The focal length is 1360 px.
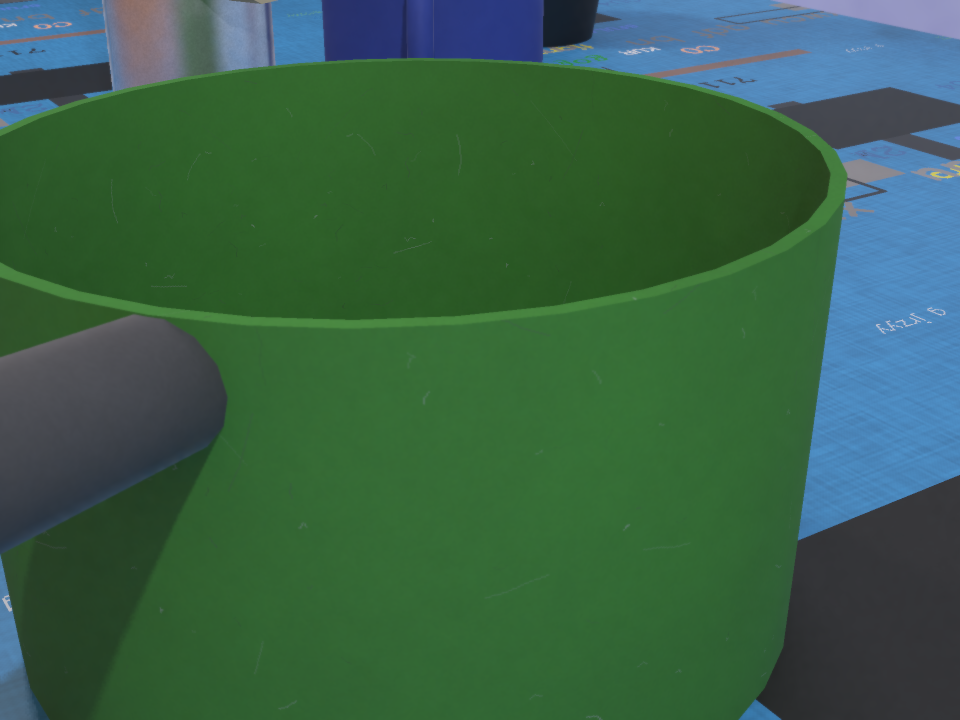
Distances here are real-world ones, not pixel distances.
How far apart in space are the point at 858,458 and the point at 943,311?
10.9 centimetres

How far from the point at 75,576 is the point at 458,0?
1.148 feet

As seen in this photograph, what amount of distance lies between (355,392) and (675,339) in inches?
1.90

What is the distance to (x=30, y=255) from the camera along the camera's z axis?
29.0 centimetres

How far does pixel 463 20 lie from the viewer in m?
0.526

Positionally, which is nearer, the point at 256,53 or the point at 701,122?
the point at 701,122

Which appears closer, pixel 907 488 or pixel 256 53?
pixel 907 488

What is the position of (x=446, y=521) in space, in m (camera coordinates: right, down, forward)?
(-0.005, 0.024, 0.200)

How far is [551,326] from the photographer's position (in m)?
0.190

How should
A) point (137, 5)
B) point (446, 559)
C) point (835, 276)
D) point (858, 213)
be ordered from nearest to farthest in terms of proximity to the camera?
1. point (446, 559)
2. point (137, 5)
3. point (835, 276)
4. point (858, 213)

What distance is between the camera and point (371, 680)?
0.696 feet

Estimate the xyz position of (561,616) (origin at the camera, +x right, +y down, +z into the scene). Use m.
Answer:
(0.013, 0.040, 0.213)

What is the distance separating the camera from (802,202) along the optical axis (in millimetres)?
273

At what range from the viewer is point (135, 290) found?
32.4cm

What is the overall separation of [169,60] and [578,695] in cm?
26.3

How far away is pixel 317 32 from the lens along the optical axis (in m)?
0.849

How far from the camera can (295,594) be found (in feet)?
0.677
